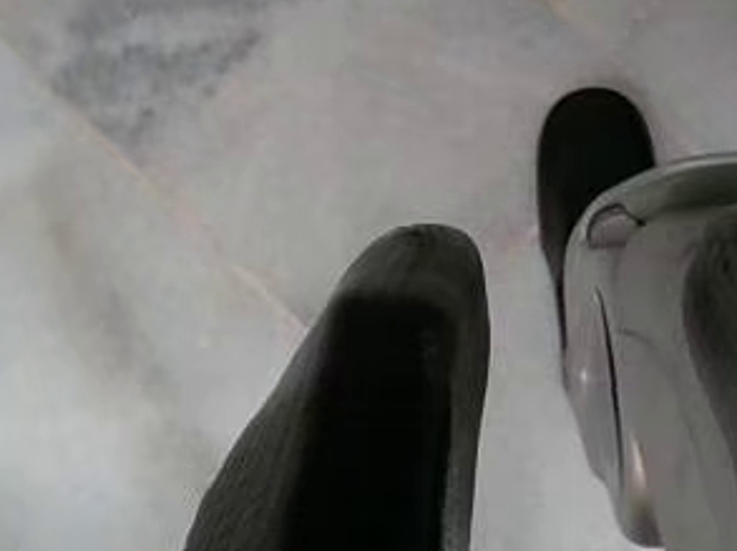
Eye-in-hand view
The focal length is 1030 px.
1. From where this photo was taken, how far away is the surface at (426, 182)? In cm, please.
63.6 centimetres.
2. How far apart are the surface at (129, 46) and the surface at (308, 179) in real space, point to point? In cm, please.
14.2 centimetres.
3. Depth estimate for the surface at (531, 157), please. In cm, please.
61.9 centimetres.
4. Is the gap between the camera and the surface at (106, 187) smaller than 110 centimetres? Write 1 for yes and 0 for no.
1
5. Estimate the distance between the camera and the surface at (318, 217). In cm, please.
65.5 centimetres.
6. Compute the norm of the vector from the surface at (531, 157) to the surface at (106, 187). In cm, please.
27.2 centimetres.
